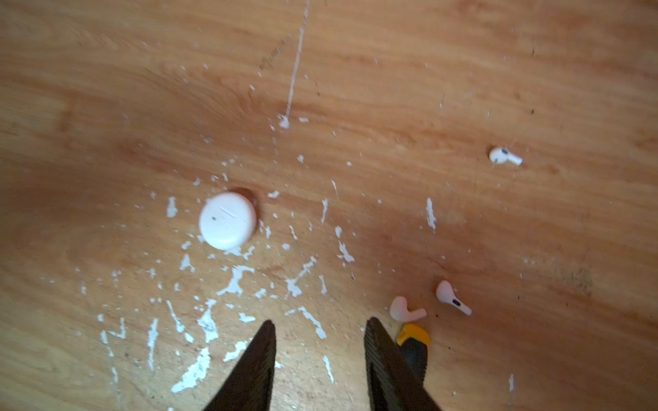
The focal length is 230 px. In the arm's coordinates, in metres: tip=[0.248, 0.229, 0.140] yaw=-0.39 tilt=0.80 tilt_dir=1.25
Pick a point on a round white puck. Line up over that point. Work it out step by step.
Round white puck: at (227, 220)
Where the gripper would land: (327, 305)
Gap right in the picture ≈ -0.086 m
Gap up in the picture ≈ 0.067 m
Picture right, in the arm's axes = (cos(yaw), sin(yaw)) = (cos(-0.39), sin(-0.39)) = (0.925, -0.380)
Picture up, in the arm's axes = (-sin(yaw), cos(yaw)) = (0.380, 0.925)
Move = gap right * picture right + gap up * picture up = -0.086 * (0.925, -0.380) + 0.067 * (0.380, 0.925) = (-0.054, 0.095) m
Goal = tip + move = (0.248, 0.229) + (-0.054, 0.095) = (0.194, 0.324) m
Distance to move = sqrt((-0.054)^2 + 0.095^2) = 0.109 m
Already lined up (within 0.02 m)? 0.109 >= 0.02, so no
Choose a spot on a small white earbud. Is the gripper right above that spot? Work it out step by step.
Small white earbud: at (501, 156)
Where the gripper would land: (327, 305)
Gap right in the picture ≈ 0.176 m
Gap up in the picture ≈ 0.130 m
Picture right, in the arm's axes = (cos(yaw), sin(yaw)) = (cos(-0.39), sin(-0.39)) = (0.925, -0.380)
Picture up, in the arm's axes = (-sin(yaw), cos(yaw)) = (0.380, 0.925)
Move = gap right * picture right + gap up * picture up = 0.176 * (0.925, -0.380) + 0.130 * (0.380, 0.925) = (0.212, 0.053) m
Goal = tip + move = (0.248, 0.229) + (0.212, 0.053) = (0.460, 0.282) m
Distance to move = sqrt(0.212^2 + 0.053^2) = 0.219 m
Lined up (within 0.02 m)? 0.219 >= 0.02, so no
